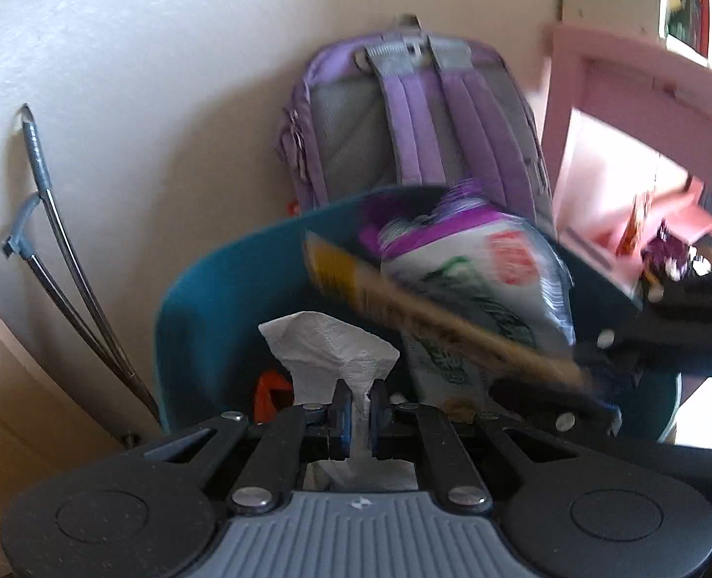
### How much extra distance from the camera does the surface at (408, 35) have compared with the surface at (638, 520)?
From the viewpoint, the surface at (408, 35) is farther than the surface at (638, 520) by approximately 312 millimeters.

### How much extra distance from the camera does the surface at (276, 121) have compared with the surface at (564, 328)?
From the viewpoint, the surface at (276, 121) is farther than the surface at (564, 328) by approximately 311 millimeters.

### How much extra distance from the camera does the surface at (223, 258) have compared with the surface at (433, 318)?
From the viewpoint, the surface at (223, 258) is farther than the surface at (433, 318) by approximately 83 millimeters.

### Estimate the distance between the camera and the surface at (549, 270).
The surface at (549, 270) sits 117 millimeters from the camera.

